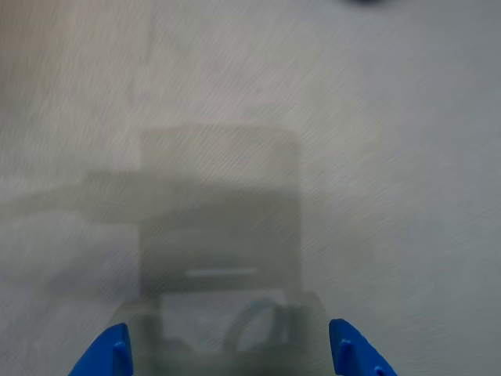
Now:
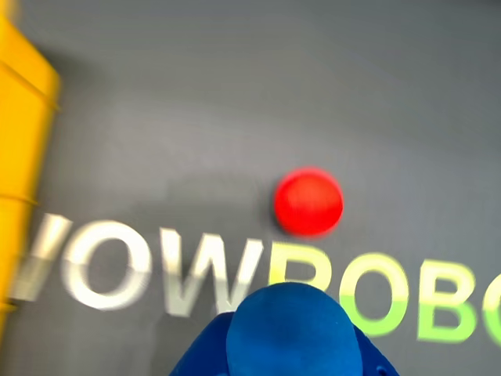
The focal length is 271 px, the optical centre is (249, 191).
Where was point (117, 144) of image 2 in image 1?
out of view
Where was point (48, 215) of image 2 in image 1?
out of view
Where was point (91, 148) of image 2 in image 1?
out of view
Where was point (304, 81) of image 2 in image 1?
out of view
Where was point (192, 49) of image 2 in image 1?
out of view
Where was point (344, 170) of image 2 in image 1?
out of view
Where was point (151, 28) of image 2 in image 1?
out of view
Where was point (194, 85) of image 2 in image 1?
out of view
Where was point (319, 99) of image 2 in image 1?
out of view
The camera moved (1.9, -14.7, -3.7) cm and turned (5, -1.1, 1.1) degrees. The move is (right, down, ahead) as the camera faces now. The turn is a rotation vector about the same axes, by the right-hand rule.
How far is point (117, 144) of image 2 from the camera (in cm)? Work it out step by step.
Same point in image 1: out of view, so can't triangulate
Depth ≈ 14.8 cm
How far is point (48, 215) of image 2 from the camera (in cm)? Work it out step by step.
Same point in image 1: out of view, so can't triangulate
Depth ≈ 13.9 cm
